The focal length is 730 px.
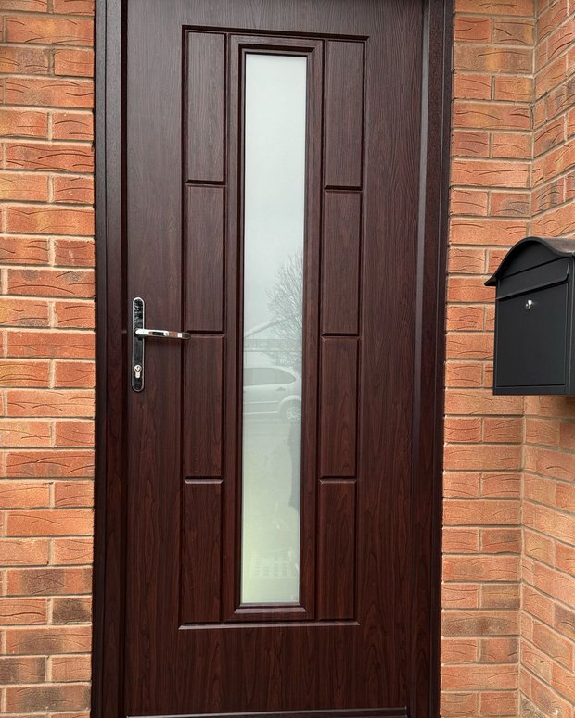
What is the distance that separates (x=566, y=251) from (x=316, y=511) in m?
1.15

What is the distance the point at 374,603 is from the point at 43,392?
1.30 meters

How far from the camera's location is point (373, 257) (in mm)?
2495

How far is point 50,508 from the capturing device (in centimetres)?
227

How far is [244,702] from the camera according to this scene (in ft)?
7.78

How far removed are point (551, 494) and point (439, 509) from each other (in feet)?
1.20

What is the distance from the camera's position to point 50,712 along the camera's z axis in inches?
88.2

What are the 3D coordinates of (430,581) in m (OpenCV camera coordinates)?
(0.49, 0.76, 2.45)

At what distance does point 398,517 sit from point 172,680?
93cm

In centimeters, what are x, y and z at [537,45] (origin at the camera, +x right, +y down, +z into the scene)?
(82, -102, 251)

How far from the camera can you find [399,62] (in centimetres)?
253

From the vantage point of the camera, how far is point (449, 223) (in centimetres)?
247

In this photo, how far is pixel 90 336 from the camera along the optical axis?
2.31 metres

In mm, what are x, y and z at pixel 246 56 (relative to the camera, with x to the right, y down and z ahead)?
(-136, -985, 2477)

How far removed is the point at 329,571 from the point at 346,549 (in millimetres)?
92

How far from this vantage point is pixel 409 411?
249cm

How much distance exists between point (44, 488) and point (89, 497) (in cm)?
14

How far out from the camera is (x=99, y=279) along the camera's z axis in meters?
2.35
